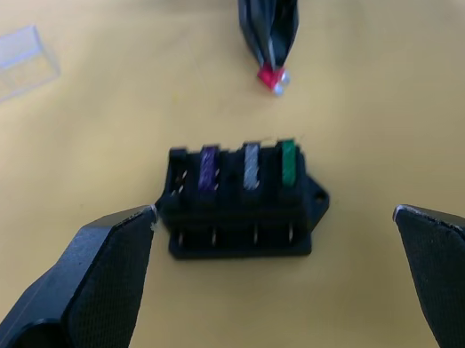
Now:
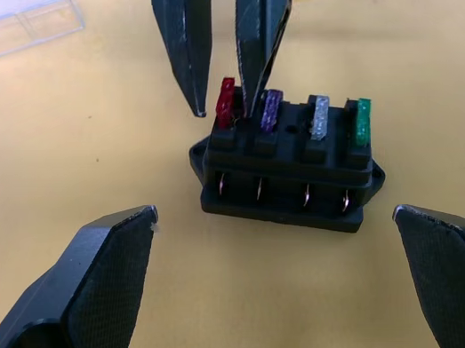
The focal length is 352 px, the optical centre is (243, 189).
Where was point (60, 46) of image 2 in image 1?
[38, 95]
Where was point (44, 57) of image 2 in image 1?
[24, 107]
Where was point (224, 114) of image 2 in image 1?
moved
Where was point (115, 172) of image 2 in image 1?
[96, 214]
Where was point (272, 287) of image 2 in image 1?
[241, 309]
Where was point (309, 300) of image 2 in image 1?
[273, 319]
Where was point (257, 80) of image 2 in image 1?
moved
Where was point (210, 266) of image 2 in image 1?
[185, 295]
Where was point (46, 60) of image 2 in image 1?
[26, 110]
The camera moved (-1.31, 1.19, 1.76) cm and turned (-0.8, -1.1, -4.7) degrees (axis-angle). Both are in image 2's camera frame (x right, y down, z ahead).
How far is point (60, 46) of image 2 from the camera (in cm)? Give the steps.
In image 1: (38, 95)
Lens distortion: small
Corrected for the turn = (38, 95) rotated by (0.8, 1.1, 4.7) degrees = (55, 75)
Shift in y = 75 − 46 = 29 px
Pixels from centre = 75 − 189 = -114 px
Depth = (focal length × move down − pixels from centre × move ahead) ÷ shift = (352 × 1.19 − (-114) × 1.76) ÷ 29 = (418.88 − (-200.64)) ÷ 29 = 619.52 ÷ 29 = 21.4 cm
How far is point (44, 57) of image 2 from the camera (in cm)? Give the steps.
In image 1: (24, 107)
Lens distortion: small
Corrected for the turn = (24, 107) rotated by (0.8, 1.1, 4.7) degrees = (40, 85)
Shift in y = 85 − 57 = 28 px
Pixels from centre = 85 − 189 = -104 px
Depth = (focal length × move down − pixels from centre × move ahead) ÷ shift = (352 × 1.19 − (-104) × 1.76) ÷ 28 = (418.88 − (-183.04)) ÷ 28 = 601.92 ÷ 28 = 21.5 cm
